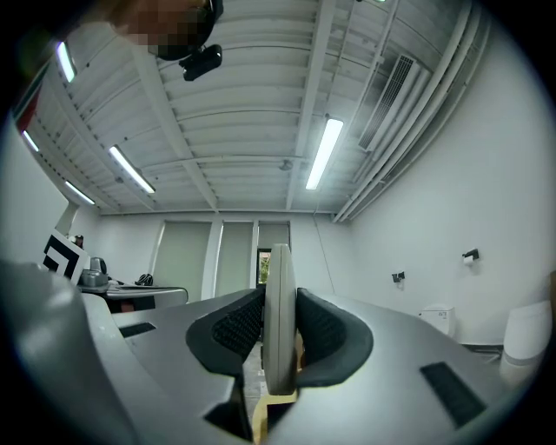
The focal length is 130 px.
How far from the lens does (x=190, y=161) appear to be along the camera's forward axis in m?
1.824

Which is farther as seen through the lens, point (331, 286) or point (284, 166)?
point (331, 286)

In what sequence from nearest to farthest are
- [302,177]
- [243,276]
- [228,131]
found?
1. [228,131]
2. [302,177]
3. [243,276]

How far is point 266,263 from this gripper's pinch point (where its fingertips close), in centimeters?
327.6

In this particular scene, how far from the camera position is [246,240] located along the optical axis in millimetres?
3393

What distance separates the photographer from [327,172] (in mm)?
2345

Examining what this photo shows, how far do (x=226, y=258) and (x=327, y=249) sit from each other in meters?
2.573

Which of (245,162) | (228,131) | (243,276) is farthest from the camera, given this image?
(243,276)

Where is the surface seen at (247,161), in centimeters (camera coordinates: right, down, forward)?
(-59.2, -112.7, 223.6)

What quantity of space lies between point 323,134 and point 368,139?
0.740m

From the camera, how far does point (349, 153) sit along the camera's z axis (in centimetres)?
199.3

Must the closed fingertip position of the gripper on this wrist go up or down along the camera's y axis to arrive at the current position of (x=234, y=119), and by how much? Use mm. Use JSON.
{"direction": "up", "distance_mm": 1516}

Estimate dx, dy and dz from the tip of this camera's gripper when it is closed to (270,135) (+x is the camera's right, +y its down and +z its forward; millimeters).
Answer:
(-128, -1390, 1675)

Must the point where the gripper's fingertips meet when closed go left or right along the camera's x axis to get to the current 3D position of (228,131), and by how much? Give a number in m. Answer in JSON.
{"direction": "left", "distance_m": 0.759}

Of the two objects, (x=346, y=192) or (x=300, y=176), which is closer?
(x=300, y=176)

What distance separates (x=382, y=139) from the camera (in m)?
1.452

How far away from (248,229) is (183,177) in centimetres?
203.1

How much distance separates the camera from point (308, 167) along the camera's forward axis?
2340 mm

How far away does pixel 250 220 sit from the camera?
3.498 meters

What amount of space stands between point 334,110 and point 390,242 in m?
2.414

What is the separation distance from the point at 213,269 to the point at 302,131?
10.882 feet

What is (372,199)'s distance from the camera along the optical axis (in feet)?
8.110

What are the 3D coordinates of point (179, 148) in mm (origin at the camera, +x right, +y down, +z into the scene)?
(-1591, -1187, 1620)

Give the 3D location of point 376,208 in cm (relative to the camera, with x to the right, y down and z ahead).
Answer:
(207.8, -31.3, 242.9)

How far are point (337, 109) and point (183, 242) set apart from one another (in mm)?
4420

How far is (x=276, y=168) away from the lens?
7.911 ft

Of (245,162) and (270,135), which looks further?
(245,162)
